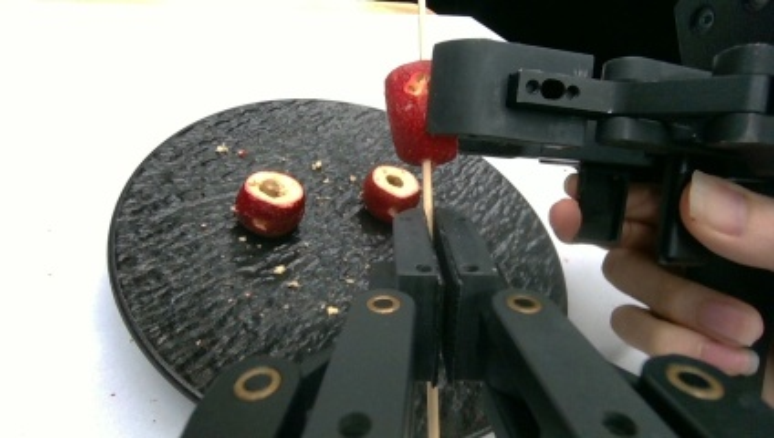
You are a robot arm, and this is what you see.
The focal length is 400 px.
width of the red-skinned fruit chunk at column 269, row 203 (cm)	3.0
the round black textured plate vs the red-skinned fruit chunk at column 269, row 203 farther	red-skinned fruit chunk
